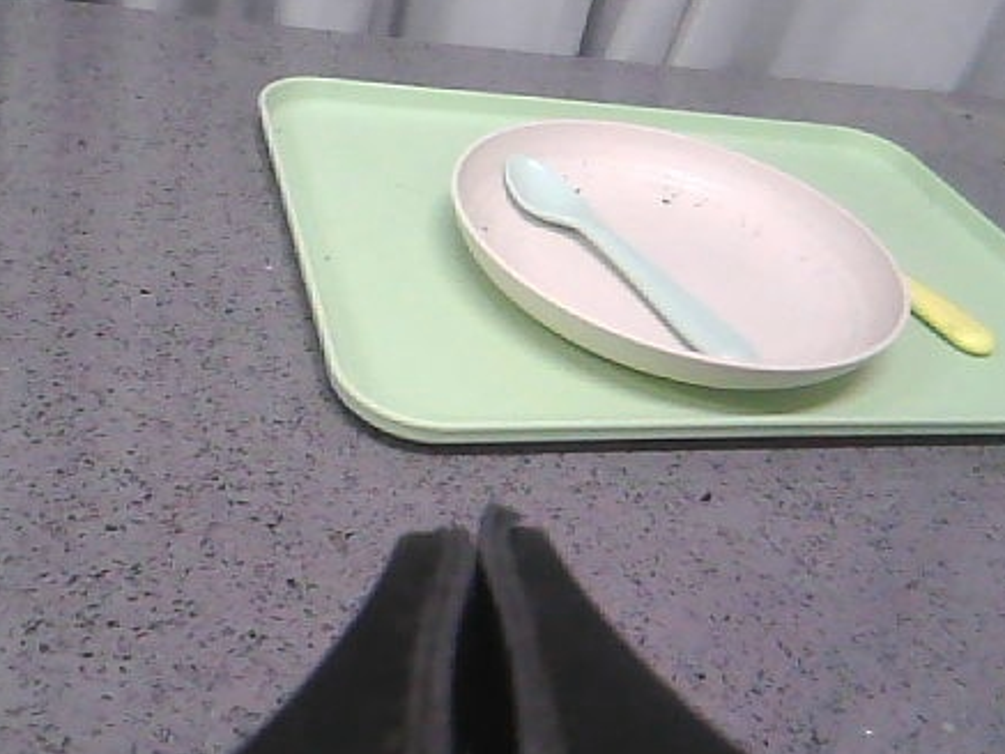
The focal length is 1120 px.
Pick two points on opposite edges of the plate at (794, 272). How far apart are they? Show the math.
Real size ~ 19.2 cm
Edge pixels: (453, 182), (900, 331)
Apparent size = sqrt((900 - 453)**2 + (331 - 182)**2) = 471 px
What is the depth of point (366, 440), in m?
0.37
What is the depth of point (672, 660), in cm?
32.5
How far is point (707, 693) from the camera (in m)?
0.32
